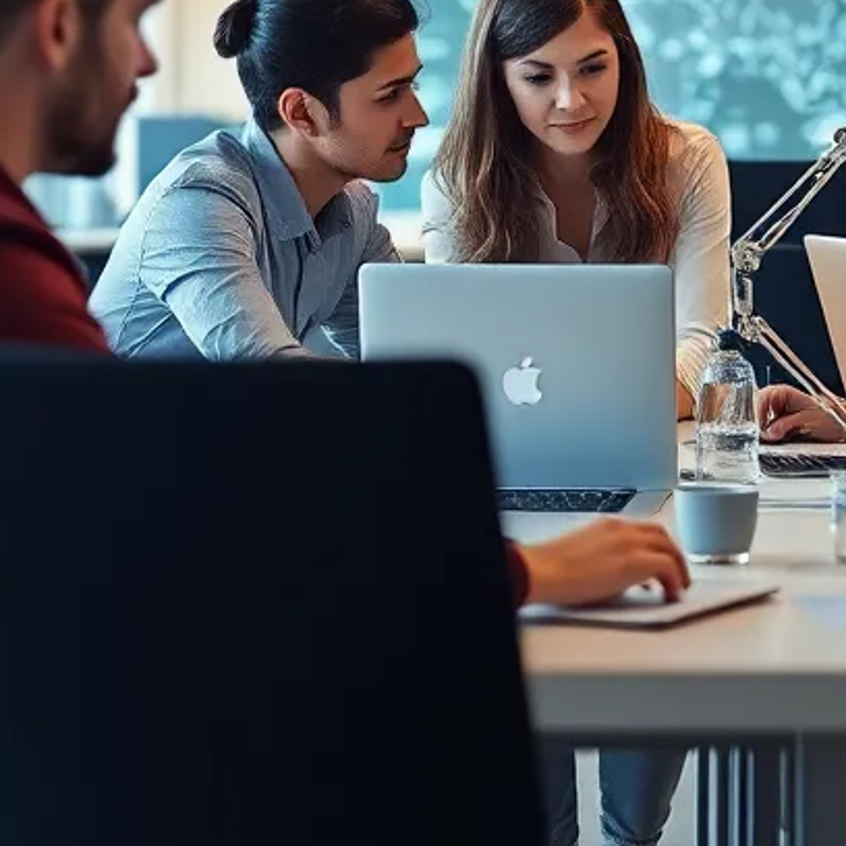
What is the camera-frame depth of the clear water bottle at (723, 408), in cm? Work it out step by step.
Edge pixels: (727, 331), (727, 482)
Actual span across the line of sight ≈ 16.2 cm
Span in pixels = 482 − 331 = 151 px
Focal length ≈ 2570 px
Distance = focal length × actual span / span in pixels = 2570 × 16.2 / 151 = 275.7 cm
